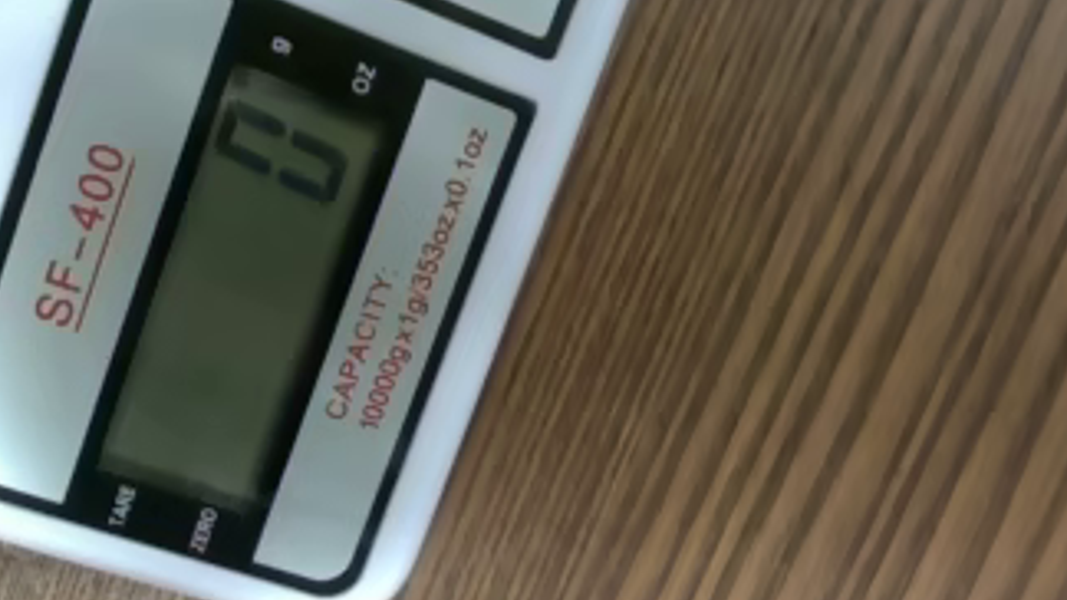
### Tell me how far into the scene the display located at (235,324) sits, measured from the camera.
13.1 cm

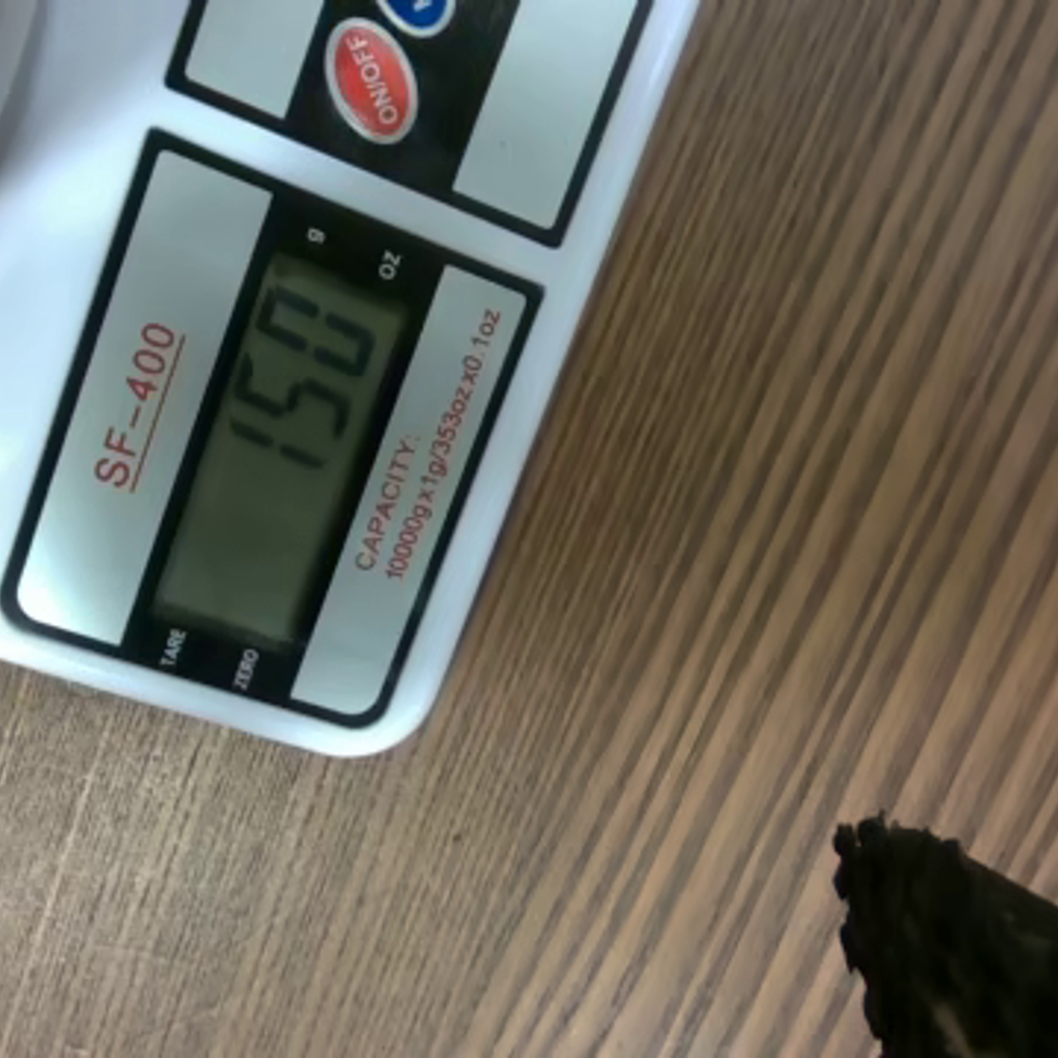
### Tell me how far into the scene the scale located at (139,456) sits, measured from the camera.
12.7 cm

